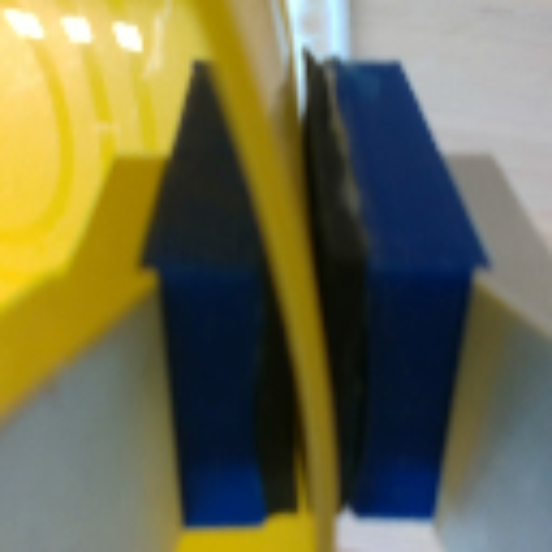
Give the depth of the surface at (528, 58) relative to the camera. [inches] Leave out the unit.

10.0

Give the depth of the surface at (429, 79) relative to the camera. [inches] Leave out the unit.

10.4

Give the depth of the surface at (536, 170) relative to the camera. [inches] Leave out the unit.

10.8

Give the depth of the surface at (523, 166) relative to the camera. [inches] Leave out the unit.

10.8

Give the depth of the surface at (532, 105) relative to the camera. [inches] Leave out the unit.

10.3

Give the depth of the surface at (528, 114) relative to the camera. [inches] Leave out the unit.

10.4

